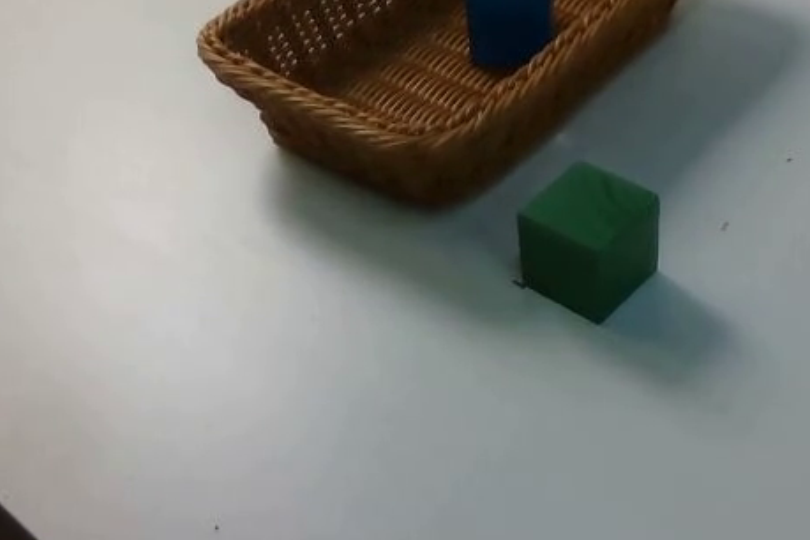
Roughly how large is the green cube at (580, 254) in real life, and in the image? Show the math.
Physical size ≈ 6.8 cm
Edge pixels: (555, 301), (621, 178)
Size in pixels = sqrt((621 - 555)^2 + (301 - 178)^2) = 140 px
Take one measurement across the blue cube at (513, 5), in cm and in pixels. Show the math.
Physical size ≈ 4.9 cm
Edge pixels: (466, 5), (551, 5)
Size in pixels = 551 - 466 = 85 px
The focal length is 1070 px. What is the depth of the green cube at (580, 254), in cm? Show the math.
Distance from the camera = focal length * physical size / size in pixels = 1070 * 6.8 / 140 = 52.0 cm
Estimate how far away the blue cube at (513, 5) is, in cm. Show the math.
Distance from the camera = focal length * physical size / size in pixels = 1070 * 4.9 / 85 = 61.7 cm
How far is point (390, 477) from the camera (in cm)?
48.3
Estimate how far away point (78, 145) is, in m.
0.674
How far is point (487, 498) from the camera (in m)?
0.470
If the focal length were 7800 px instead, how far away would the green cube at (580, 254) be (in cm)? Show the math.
Distance from the camera = focal length * physical size / size in pixels = 7800 * 6.8 / 140 = 378.9 cm
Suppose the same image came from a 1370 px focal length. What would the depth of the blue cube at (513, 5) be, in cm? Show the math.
Distance from the camera = focal length * physical size / size in pixels = 1370 * 4.9 / 85 = 79.0 cm
